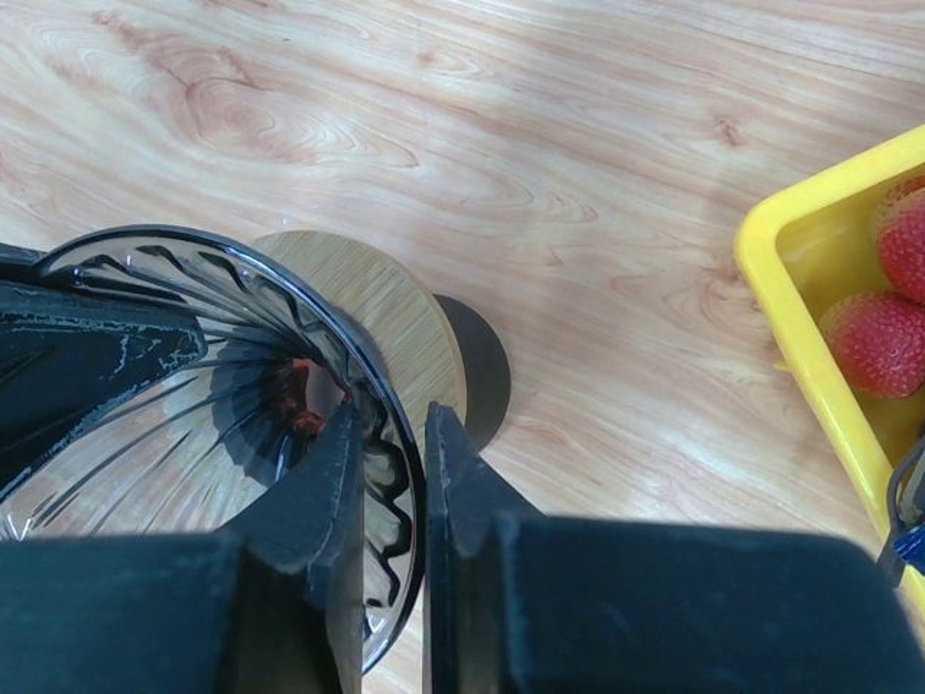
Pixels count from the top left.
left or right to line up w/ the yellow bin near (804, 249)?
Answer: I'm going with right.
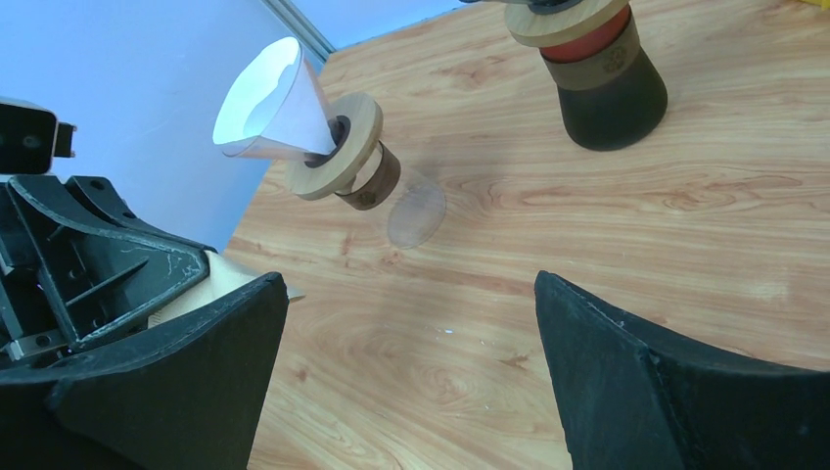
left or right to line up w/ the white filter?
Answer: I'm going with left.
